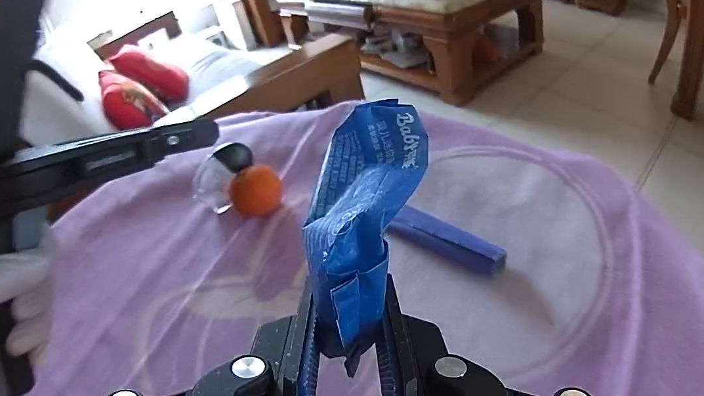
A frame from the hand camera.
[request] As the frame is displayed, does the purple cloth at (603, 301) sit down or up from the blue wrapper?
a. up b. down
[reply] b.
[request] Horizontal direction for moving the orange at (257, 186) to the purple cloth at (603, 301)? (left/right)
a. right b. left
[reply] a.
[request] To land on the purple cloth at (603, 301), should the orange at (257, 186) move up or down on screen?
a. down b. up
[reply] a.
[request] If the purple cloth at (603, 301) were pushed to the blue wrapper, would it move closer to the viewer or farther from the viewer?
a. farther b. closer
[reply] b.
